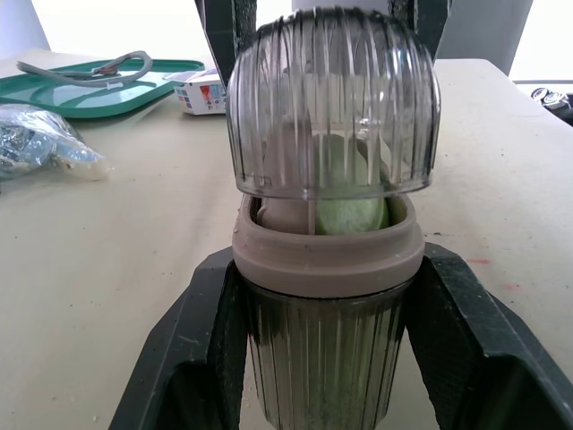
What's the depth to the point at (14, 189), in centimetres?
about 26.2 cm

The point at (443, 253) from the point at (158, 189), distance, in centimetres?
about 22.1 cm

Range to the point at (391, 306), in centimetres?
about 7.2 cm

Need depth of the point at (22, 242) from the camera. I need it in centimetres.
about 21.1 cm

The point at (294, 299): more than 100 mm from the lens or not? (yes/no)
no

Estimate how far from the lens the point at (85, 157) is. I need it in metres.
about 0.271 m

